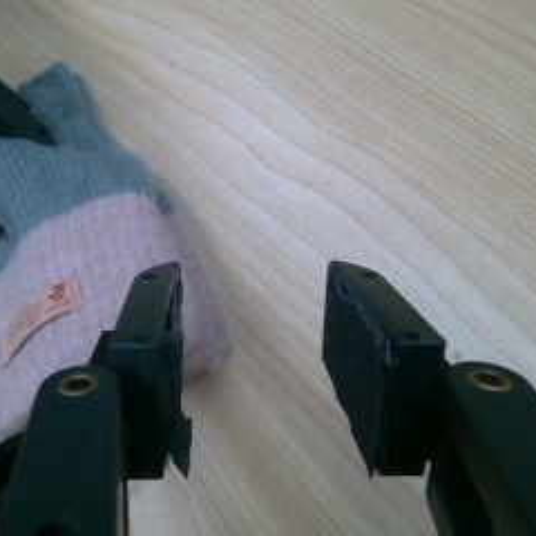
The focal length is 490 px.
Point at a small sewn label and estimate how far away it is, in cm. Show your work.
Position in the image: (59, 300)
Edges: (3, 344), (77, 286)
Size in pixels = √((77 - 3)² + (344 - 286)²) = 94 px
True size ≈ 3.1 cm
Depth = focal length · true size / size in pixels = 490 · 3.1 / 94 = 16.2 cm
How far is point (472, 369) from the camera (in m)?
0.069
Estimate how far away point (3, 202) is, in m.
0.182
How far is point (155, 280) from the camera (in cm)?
9.7
